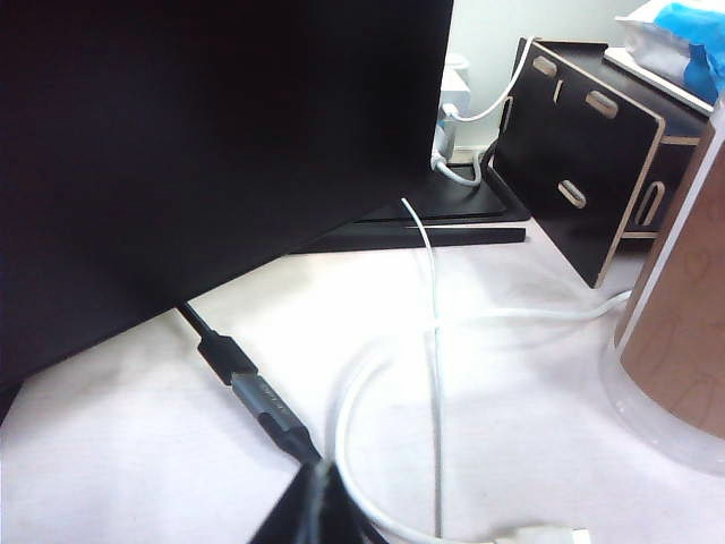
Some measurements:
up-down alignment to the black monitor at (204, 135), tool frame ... 2.6 centimetres up
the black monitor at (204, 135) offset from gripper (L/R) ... 6.2 centimetres left
